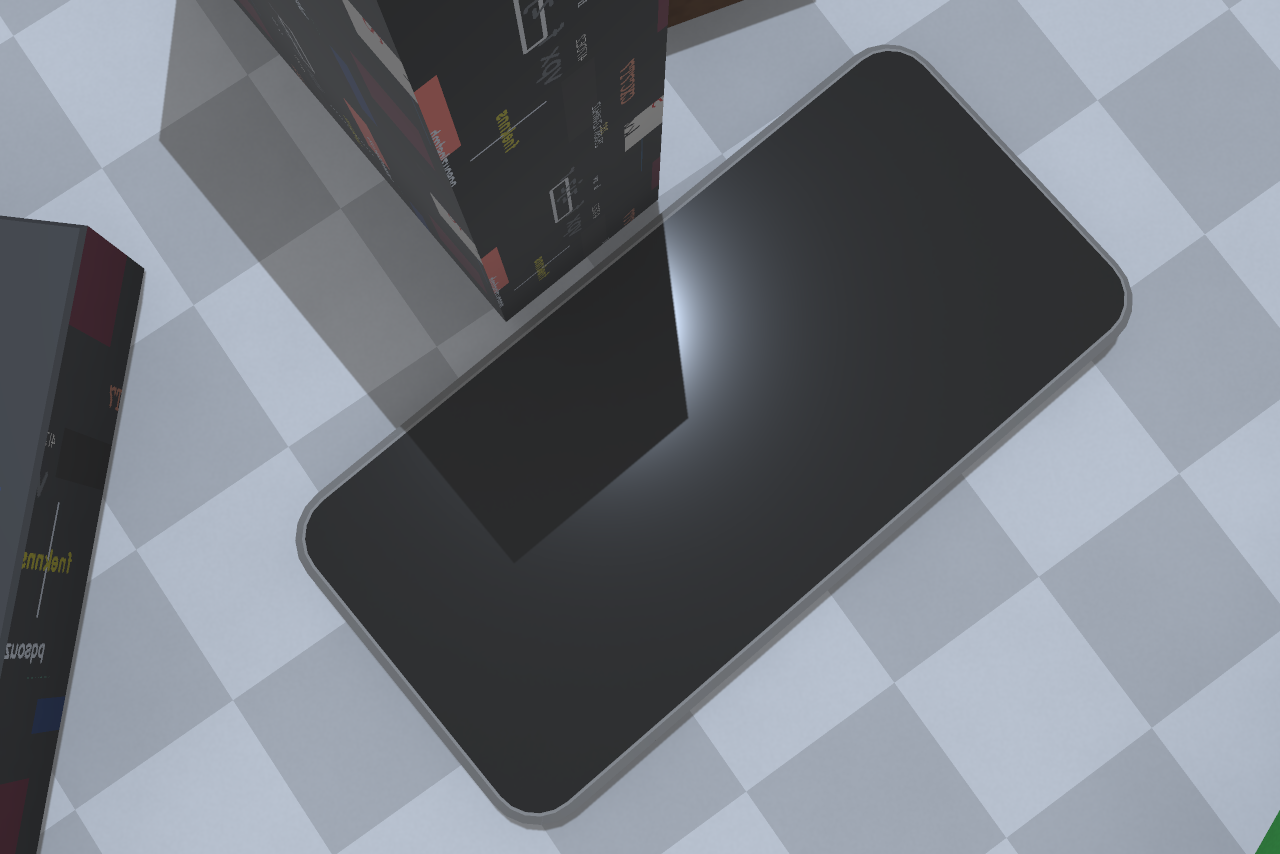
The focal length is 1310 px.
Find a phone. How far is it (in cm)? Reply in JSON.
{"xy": [710, 430], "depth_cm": 22.2}
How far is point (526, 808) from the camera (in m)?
0.21
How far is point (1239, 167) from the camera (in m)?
0.24
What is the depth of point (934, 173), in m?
0.23
